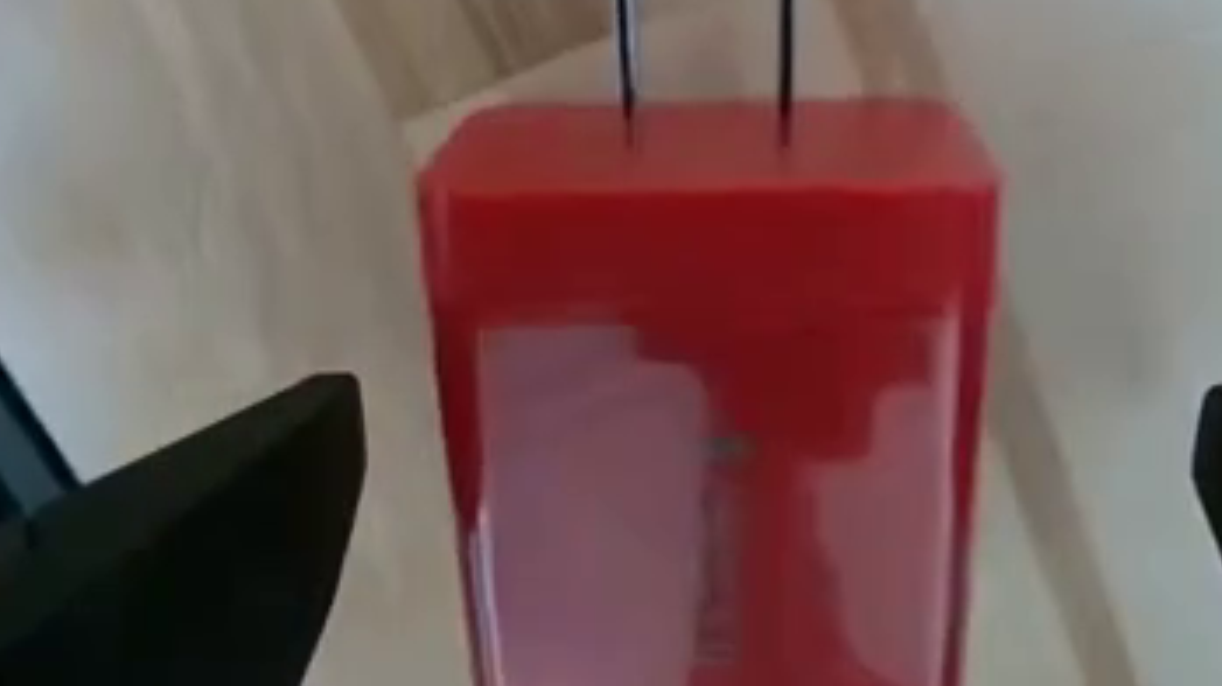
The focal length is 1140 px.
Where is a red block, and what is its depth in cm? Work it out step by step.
Location: (712, 428)
Edges: (438, 389), (977, 408)
Size in pixels = √((977 - 438)² + (408 - 389)²) = 539 px
Real size ≈ 4.1 cm
Depth = focal length · real size / size in pixels = 1140 · 4.1 / 539 = 8.7 cm
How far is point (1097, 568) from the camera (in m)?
0.123
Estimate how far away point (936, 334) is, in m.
0.083
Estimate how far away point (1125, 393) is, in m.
0.115
